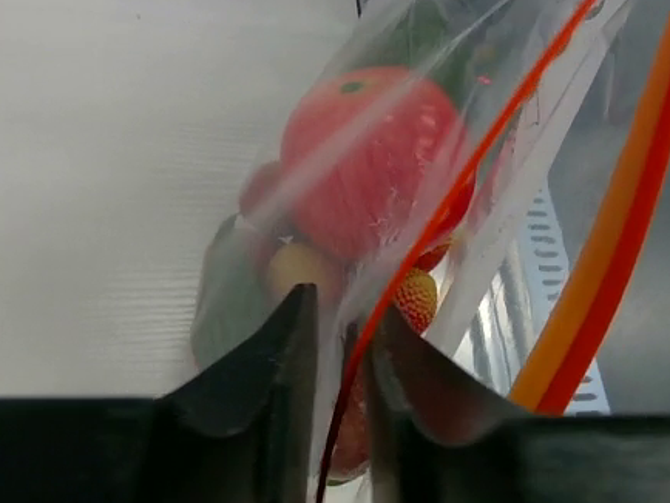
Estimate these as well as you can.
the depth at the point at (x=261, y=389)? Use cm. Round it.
The camera is 8cm from the point at (x=261, y=389).
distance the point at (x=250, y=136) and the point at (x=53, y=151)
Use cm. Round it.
~12cm
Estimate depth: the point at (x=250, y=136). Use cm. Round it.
Roughly 40cm from the viewpoint.
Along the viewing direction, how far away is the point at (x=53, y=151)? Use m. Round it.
Roughly 0.36m.
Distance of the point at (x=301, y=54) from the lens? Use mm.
I'd estimate 444mm.
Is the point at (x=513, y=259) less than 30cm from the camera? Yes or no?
no
